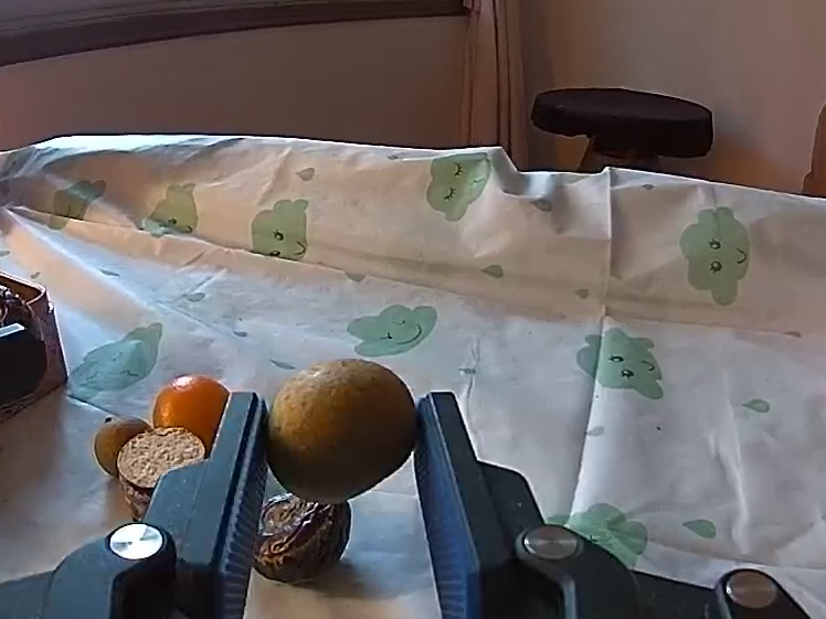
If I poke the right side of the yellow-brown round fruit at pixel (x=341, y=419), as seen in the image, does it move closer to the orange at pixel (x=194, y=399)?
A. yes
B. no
A
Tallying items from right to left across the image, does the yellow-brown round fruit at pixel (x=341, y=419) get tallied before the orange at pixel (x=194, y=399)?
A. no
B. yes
B
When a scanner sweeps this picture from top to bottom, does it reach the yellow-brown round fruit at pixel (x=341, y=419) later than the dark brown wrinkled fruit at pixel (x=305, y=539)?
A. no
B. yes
A
